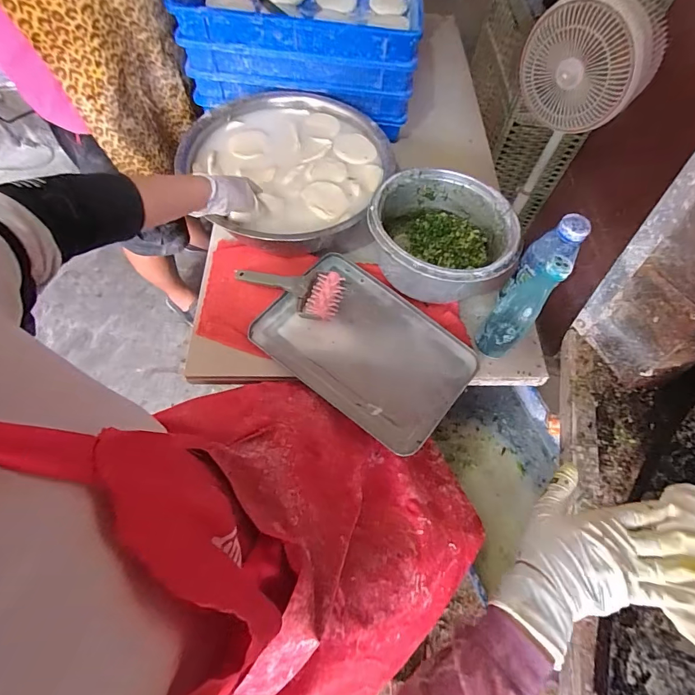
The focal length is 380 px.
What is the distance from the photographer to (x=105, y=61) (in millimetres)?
742

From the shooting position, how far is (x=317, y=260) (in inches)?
28.32

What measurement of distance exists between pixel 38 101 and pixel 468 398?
1.11m

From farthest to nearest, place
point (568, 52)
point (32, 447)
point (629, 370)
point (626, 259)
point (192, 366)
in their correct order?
point (568, 52) → point (192, 366) → point (629, 370) → point (626, 259) → point (32, 447)

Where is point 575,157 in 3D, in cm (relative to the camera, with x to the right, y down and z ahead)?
(79.6, -66.3, 128.4)

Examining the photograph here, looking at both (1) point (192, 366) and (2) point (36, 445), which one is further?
(1) point (192, 366)

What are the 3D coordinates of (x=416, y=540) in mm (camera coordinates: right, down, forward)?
(95, 261, 527)

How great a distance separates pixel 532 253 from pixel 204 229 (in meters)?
1.40

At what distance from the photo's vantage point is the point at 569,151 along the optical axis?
1.26 meters

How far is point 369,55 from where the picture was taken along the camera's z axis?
720 millimetres

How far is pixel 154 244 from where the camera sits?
42.56 inches

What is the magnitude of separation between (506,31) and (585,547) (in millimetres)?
1536

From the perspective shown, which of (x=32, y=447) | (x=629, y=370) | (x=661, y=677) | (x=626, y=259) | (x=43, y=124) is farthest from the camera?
(x=43, y=124)

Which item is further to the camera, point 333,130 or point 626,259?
point 333,130

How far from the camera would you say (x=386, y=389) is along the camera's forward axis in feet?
2.02

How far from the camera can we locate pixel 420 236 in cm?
74.4

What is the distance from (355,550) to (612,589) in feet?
0.93

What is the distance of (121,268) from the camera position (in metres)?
1.64

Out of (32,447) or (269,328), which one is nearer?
(32,447)

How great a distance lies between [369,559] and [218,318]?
1.453 ft

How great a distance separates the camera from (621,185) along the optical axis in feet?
3.95

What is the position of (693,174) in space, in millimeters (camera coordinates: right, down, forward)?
(308, -155, 325)

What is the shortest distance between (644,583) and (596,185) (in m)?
1.35
